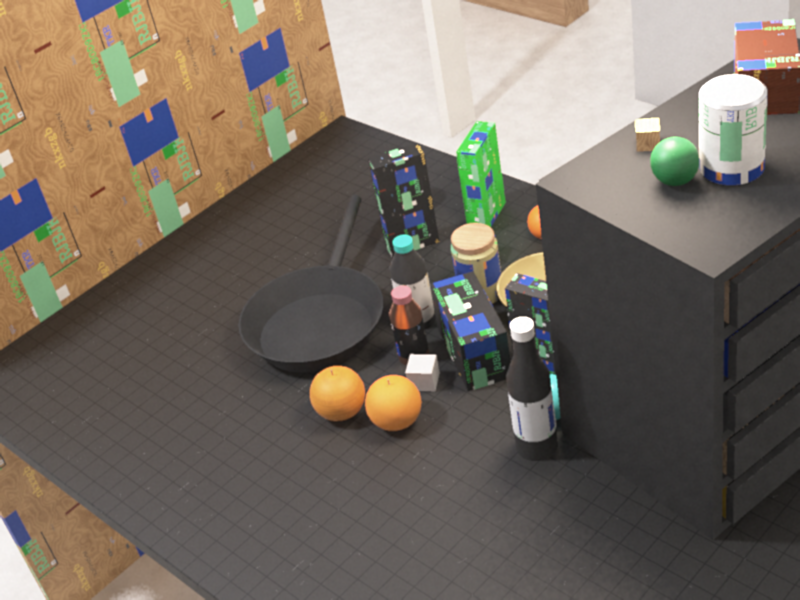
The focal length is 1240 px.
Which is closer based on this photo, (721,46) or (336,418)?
(336,418)

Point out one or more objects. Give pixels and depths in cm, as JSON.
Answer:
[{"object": "bottle", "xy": [412, 276], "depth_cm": 193.4}, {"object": "block", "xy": [423, 372], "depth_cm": 186.8}]

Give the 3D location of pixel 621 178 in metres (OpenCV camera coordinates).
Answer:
(0.266, -0.146, 1.489)

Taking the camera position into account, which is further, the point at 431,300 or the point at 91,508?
the point at 431,300

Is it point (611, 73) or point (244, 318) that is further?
point (611, 73)

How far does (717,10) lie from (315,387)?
1926 millimetres

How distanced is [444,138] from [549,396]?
2.045 m

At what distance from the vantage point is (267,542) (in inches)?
67.43

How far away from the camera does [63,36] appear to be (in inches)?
79.44

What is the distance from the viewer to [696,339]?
140.4cm

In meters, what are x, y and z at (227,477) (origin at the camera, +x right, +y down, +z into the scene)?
(-0.254, 0.261, 1.820)

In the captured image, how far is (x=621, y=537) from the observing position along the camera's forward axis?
162.4 centimetres

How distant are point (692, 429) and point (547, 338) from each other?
0.360 m

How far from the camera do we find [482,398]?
1.863m

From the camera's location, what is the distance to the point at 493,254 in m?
1.969

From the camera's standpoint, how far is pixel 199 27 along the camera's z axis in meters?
2.217

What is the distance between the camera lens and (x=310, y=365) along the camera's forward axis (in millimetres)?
1941

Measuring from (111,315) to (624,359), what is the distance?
1.000 m
